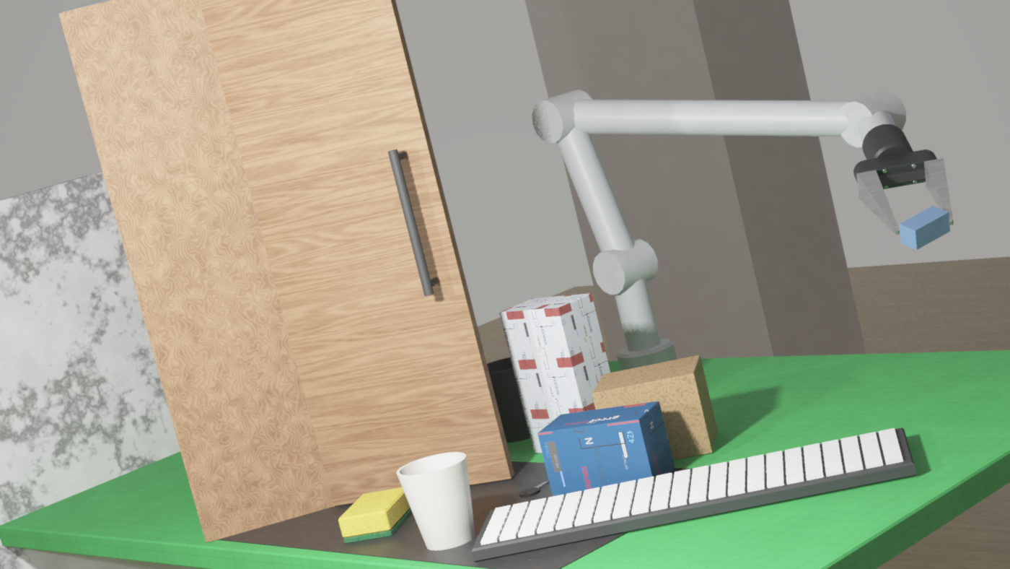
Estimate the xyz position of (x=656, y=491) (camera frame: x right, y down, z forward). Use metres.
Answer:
(0.150, 0.206, 1.898)

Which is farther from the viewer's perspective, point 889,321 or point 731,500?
point 889,321

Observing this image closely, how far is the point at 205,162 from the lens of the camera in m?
2.154

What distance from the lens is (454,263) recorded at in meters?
2.103

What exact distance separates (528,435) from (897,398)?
0.466 meters

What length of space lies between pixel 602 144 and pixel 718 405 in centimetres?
282.5

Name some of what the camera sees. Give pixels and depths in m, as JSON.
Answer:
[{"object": "box", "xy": [555, 357], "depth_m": 2.176}, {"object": "keyboard", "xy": [695, 494], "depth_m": 1.854}]

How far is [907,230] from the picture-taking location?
2.105 metres

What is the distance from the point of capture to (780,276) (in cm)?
484.2

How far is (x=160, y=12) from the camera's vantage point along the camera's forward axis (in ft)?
6.978

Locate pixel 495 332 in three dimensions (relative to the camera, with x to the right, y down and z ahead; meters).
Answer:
(-0.040, 0.199, 7.910)

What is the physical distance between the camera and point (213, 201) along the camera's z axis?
2.160 metres

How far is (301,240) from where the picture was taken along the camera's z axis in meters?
2.151

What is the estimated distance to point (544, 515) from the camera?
1.907m

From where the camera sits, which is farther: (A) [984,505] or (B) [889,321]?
(B) [889,321]

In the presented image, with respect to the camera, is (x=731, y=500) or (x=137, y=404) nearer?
(x=731, y=500)

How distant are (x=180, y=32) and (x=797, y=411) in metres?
0.810

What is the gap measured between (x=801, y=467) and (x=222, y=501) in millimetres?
708
